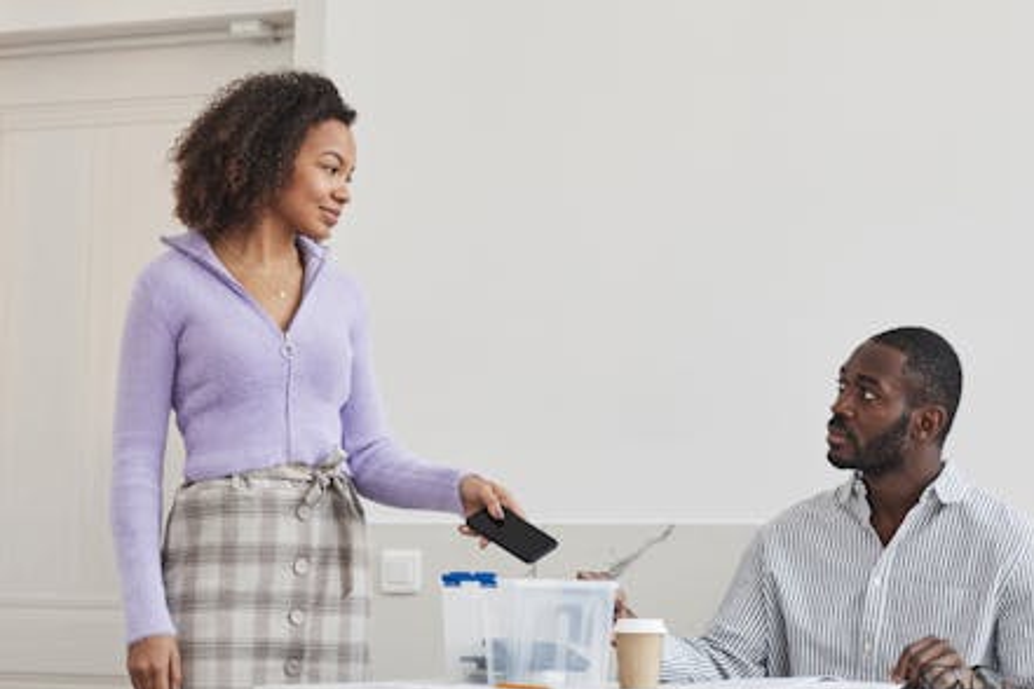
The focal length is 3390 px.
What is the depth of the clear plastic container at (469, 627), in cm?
399.2
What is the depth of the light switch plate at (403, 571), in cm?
683.8
